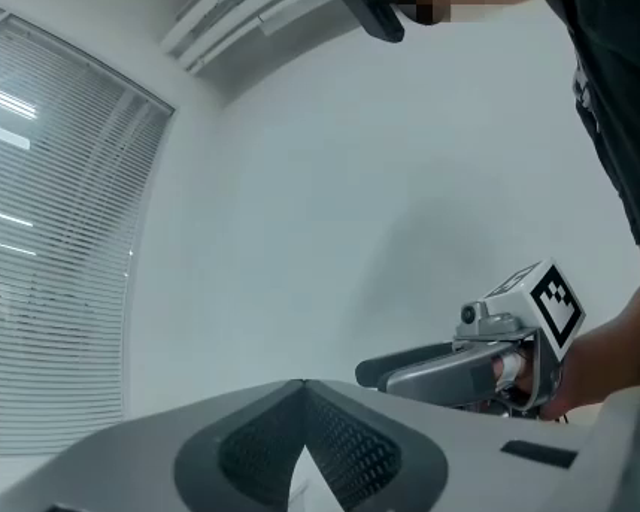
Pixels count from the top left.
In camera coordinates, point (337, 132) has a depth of 79.5 centimeters.
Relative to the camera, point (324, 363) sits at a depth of 65.3 centimeters.
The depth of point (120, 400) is 61.2 centimeters.
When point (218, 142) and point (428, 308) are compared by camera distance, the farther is point (218, 142).
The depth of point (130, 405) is 64.0 centimeters.
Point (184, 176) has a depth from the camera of 107.6 centimeters.
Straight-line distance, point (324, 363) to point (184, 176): 115.2 centimeters.
